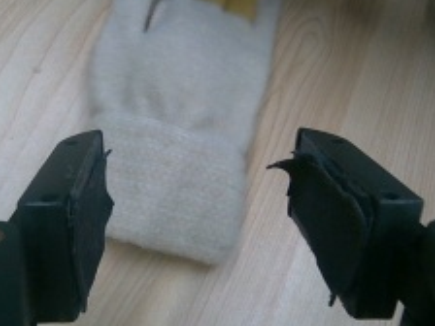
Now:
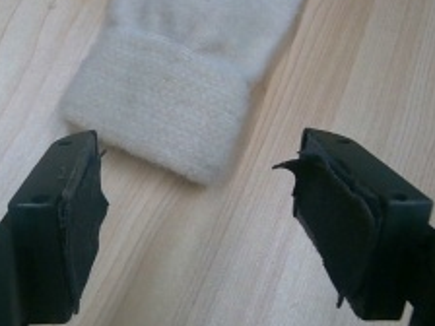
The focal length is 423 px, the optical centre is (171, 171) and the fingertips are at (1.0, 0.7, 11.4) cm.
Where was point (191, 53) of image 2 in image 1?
[184, 132]
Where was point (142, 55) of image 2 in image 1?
[136, 141]
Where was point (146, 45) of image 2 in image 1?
[138, 131]
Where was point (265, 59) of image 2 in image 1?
[251, 123]
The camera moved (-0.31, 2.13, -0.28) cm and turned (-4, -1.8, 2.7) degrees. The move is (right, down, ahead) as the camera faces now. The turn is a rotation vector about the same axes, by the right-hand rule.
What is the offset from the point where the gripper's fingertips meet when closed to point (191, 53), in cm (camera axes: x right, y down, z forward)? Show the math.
In image 1: (184, 132)
Lens distortion: small
Corrected for the turn = (184, 132) rotated by (4, 1.8, -2.7) degrees = (195, 101)
Parallax in y = 101 - 53 = 48 px
Pixels from centre = 101 - 171 = -70 px
Depth = (focal length * move down - pixels from centre * move ahead) / parallax = (423 * 2.13 - (-70) * (-0.28)) / 48 = (900.99 - 19.6) / 48 = 881.39 / 48 = 18.4 cm
Right of the camera = (x - centre x) * depth / focal length = (191 - 171) * 18.4 / 423 = 0.9 cm
Down from the camera = (y - centre y) * depth / focal length = (53 - 171) * 18.4 / 423 = -5.1 cm
From the fingertips = (right, down, depth) - fingertips = (0.9, -5.1, 18.4) - (1.0, 0.7, 11.4) = (-0.1, -5.8, 7.0) cm
Between the fingers? no
